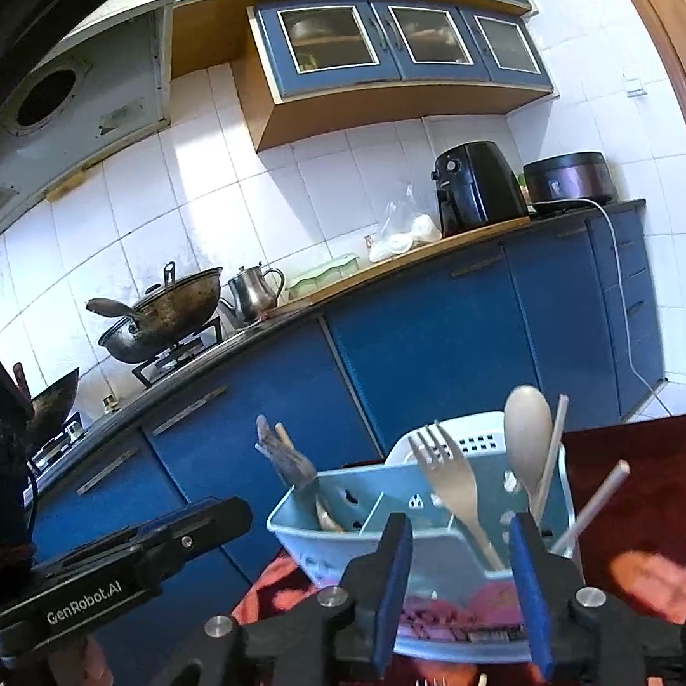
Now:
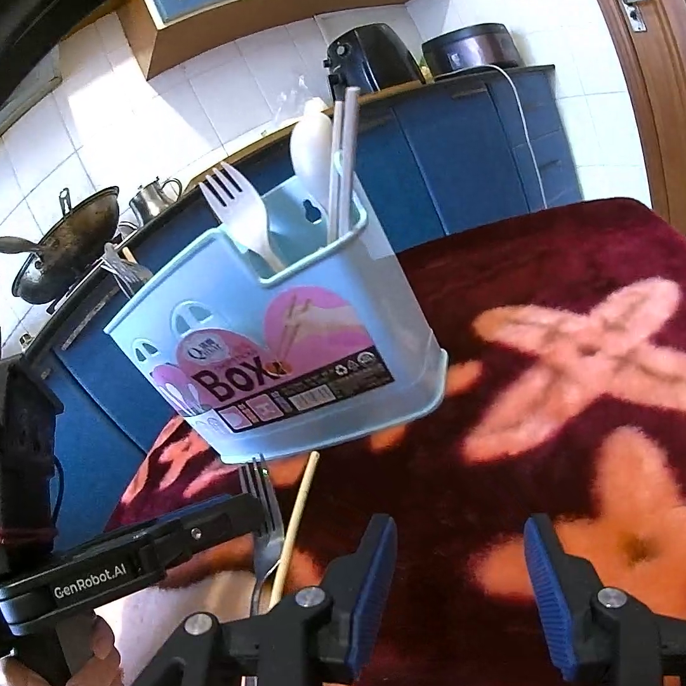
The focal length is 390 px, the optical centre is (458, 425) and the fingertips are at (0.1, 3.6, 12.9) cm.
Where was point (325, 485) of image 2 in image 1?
out of view
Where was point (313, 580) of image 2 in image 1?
out of view
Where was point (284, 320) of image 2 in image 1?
[490, 597]
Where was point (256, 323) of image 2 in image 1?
[466, 595]
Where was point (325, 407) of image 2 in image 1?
[496, 642]
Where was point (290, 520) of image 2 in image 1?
out of view
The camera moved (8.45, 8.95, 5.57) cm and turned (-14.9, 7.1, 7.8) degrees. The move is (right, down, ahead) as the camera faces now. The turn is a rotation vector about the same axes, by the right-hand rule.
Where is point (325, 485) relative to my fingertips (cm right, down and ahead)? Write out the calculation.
Match in image 1: out of view, so can't triangulate
Estimated depth ≈ 19.3 cm
Right of the camera ≈ -6.9 cm
Down from the camera ≈ 3.1 cm
Offset = (right, down, depth) - fingertips = (-6.9, 3.1, 19.3) - (0.1, 3.6, 12.9) = (-7.0, -0.5, 6.4) cm
Between the fingers? no
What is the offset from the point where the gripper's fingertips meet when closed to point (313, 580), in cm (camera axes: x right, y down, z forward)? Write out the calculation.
Match in image 1: out of view, so can't triangulate
Estimated depth ≈ 15.2 cm
Right of the camera ≈ -6.3 cm
Down from the camera ≈ 6.8 cm
Offset = (right, down, depth) - fingertips = (-6.3, 6.8, 15.2) - (0.1, 3.6, 12.9) = (-6.4, 3.2, 2.3) cm
Between the fingers? no
